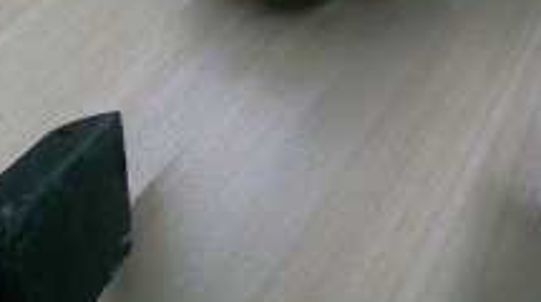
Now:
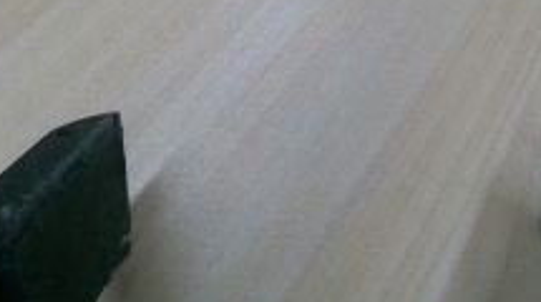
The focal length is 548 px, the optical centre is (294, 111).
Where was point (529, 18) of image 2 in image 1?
out of view
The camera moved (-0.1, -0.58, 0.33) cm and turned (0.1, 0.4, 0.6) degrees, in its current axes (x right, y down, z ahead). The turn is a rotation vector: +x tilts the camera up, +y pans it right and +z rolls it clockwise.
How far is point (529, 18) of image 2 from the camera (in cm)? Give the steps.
Same point in image 1: out of view, so can't triangulate
Estimated depth ≈ 12.6 cm
